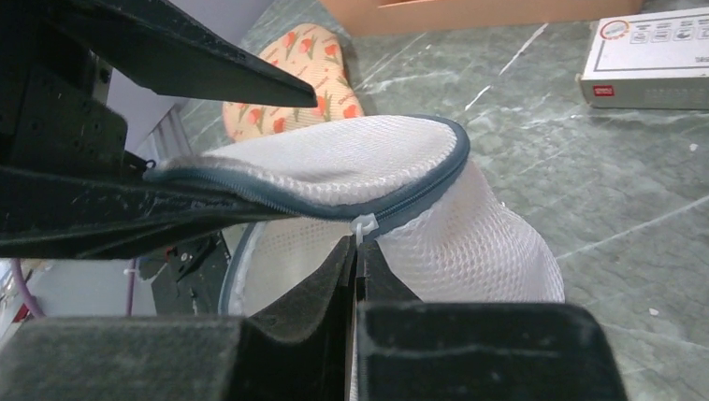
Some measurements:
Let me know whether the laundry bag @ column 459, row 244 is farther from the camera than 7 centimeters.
Yes
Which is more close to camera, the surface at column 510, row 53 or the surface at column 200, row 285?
The surface at column 510, row 53
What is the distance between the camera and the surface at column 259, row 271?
16.8 centimeters
